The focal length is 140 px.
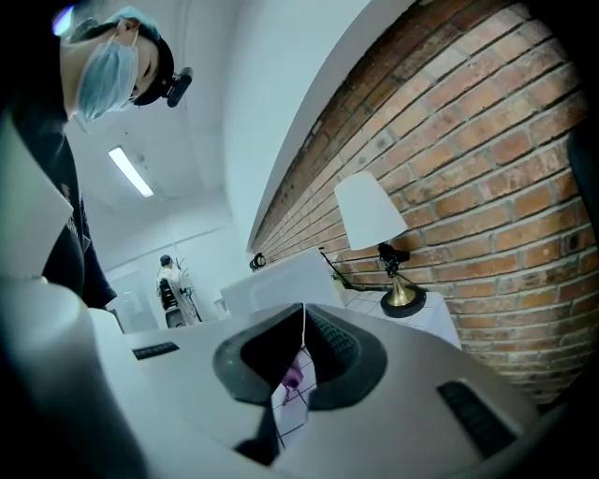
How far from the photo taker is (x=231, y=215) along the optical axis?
9.948 feet

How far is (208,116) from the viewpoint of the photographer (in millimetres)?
1322

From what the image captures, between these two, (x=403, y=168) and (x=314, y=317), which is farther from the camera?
(x=403, y=168)

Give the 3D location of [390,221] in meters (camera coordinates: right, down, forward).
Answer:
(0.195, -0.030, 0.283)

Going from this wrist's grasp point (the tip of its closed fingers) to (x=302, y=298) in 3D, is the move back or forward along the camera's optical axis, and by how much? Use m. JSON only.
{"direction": "forward", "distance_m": 0.269}

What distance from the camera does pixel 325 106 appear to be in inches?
15.33

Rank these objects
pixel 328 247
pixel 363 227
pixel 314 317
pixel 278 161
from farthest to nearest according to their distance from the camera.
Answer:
pixel 328 247
pixel 278 161
pixel 363 227
pixel 314 317

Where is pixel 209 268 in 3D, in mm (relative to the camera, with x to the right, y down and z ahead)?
(-1913, 681, 2556)

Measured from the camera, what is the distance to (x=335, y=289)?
0.423 metres

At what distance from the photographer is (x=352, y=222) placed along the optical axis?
34.5 cm

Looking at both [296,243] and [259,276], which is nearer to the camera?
[259,276]

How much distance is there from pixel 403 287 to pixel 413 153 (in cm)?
36.1

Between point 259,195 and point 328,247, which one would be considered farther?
point 259,195

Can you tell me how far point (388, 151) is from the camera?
33.2 cm

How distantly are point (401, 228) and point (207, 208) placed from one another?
139.18 inches

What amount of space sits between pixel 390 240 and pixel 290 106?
1.883 ft

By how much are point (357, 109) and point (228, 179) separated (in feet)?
7.234

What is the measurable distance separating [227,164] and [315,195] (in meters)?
1.812

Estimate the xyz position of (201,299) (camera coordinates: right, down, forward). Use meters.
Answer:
(-1.998, 1.290, 2.313)

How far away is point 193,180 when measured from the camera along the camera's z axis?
7.500 feet

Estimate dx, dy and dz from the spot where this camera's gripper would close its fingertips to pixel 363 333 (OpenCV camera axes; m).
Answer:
(0.039, -0.001, -0.045)

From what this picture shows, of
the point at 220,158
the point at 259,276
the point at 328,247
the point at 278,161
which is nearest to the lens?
the point at 259,276

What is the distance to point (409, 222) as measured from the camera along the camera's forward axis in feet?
1.153

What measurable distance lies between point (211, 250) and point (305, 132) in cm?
300.3

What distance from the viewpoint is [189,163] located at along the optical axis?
1880mm

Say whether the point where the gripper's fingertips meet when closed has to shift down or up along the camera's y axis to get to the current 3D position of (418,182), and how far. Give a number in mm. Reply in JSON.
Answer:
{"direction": "up", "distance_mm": 189}

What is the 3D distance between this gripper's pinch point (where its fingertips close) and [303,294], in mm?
297
